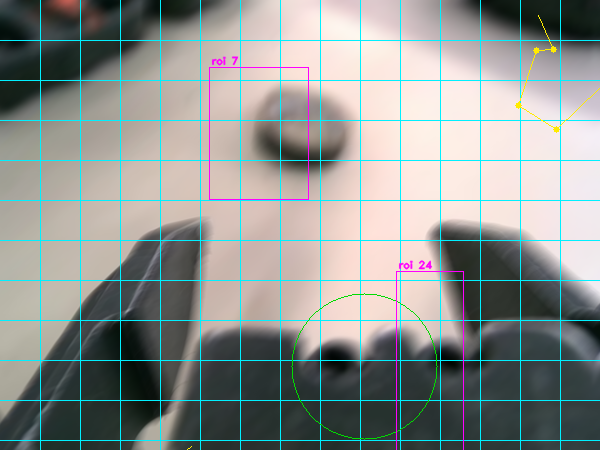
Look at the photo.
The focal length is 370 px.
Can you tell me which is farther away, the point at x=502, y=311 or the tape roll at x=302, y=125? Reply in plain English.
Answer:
The tape roll at x=302, y=125 is farther.
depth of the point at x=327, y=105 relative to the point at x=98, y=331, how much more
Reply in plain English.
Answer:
It's 16.4 cm farther away.
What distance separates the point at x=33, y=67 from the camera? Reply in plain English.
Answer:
17.6 cm, roughly.
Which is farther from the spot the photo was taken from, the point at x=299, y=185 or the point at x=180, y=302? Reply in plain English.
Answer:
I think the point at x=299, y=185.
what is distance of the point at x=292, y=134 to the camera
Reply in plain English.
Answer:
I'd estimate 19.9 cm.
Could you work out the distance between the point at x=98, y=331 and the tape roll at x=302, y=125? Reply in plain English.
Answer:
Just about 16.9 cm.
